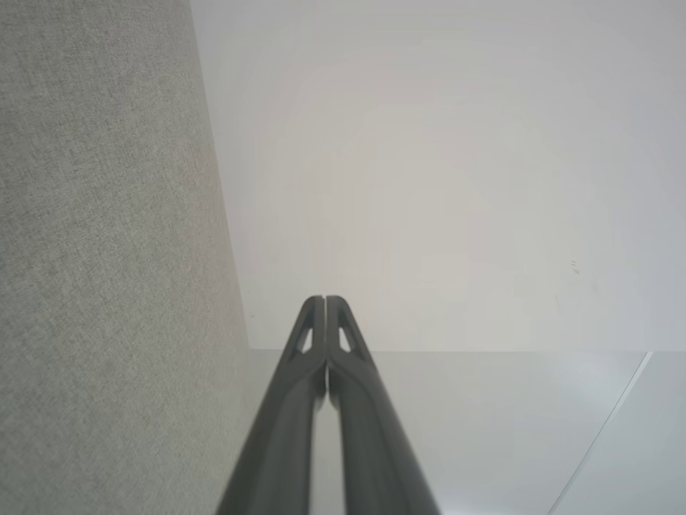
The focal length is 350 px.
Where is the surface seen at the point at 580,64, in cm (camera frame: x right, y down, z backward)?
(31.3, -25.5, -45.5)

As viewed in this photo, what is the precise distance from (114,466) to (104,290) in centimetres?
11.2

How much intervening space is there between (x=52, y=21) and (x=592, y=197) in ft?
2.135

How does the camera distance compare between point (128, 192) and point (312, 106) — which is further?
point (312, 106)

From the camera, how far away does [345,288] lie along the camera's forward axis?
0.706 m

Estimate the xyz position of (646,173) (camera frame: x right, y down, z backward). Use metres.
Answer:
(0.445, -0.123, -0.514)

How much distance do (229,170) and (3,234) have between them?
503 mm

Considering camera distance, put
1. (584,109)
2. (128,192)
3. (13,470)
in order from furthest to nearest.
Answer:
(584,109) → (128,192) → (13,470)

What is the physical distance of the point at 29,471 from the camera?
15.2 cm

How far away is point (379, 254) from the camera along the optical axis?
0.665 meters

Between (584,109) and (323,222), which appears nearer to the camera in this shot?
(584,109)

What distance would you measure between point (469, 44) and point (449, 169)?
17.8 centimetres

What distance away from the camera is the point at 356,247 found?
666 mm

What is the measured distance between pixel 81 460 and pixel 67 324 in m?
0.078

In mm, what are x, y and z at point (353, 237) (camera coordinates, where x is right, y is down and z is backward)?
(18, -37, -656)

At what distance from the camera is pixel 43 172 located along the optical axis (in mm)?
152

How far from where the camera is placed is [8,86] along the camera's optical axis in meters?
0.133

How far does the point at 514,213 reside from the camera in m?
0.575

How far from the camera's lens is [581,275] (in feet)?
1.982

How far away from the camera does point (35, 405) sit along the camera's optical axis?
0.502 ft

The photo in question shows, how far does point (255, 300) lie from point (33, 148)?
0.625 metres

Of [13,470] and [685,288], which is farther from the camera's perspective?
[685,288]

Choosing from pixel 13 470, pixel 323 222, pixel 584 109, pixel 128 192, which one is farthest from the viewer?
pixel 323 222
